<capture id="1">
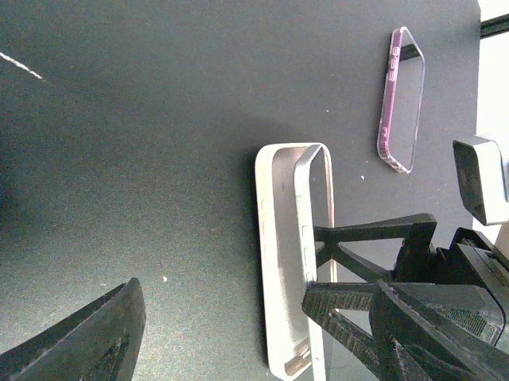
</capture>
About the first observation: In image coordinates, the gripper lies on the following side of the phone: left.
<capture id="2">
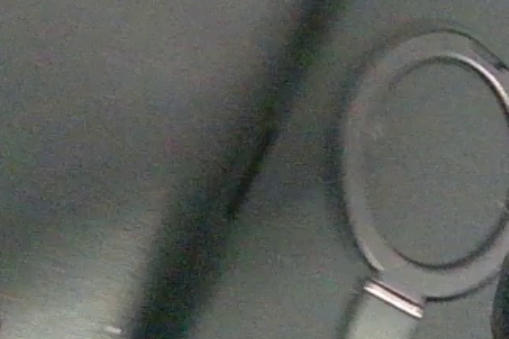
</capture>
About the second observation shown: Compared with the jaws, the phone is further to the right in the image.
